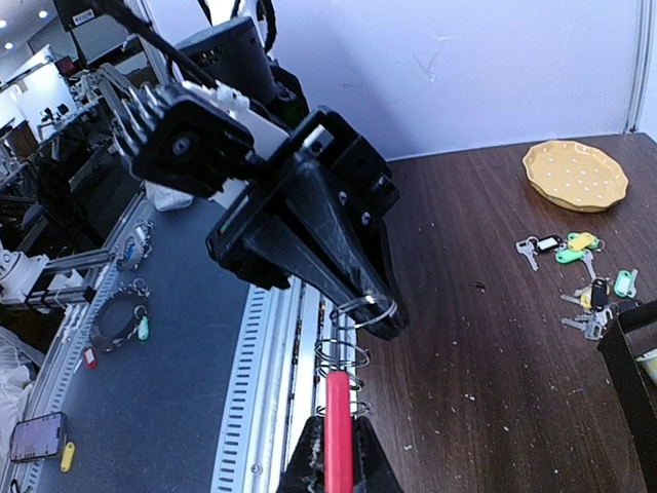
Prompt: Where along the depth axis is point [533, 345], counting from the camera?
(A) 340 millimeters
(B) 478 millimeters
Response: A

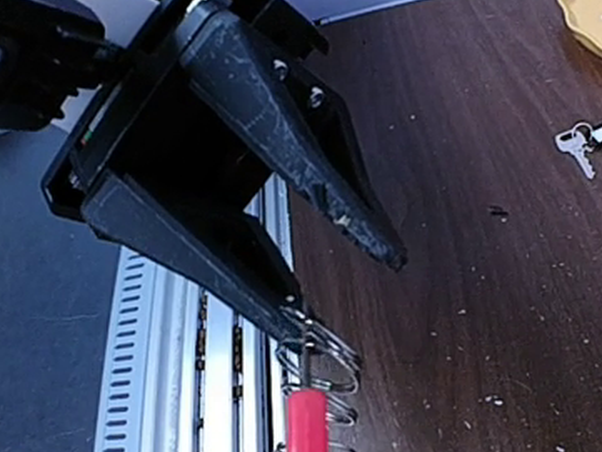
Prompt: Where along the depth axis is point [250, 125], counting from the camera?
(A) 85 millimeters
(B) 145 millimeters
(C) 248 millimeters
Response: B

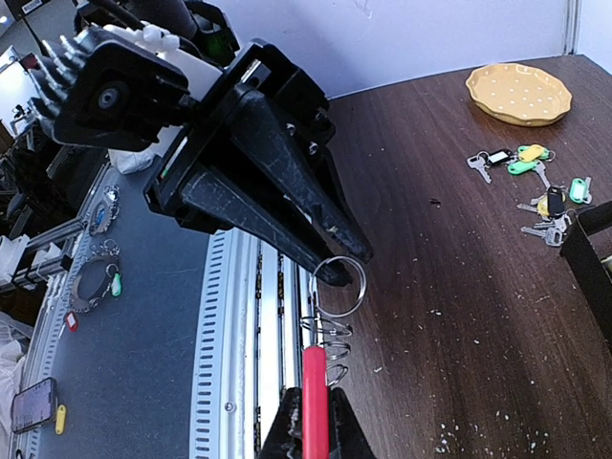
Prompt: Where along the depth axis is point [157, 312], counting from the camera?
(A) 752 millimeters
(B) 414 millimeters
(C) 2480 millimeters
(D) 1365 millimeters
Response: B

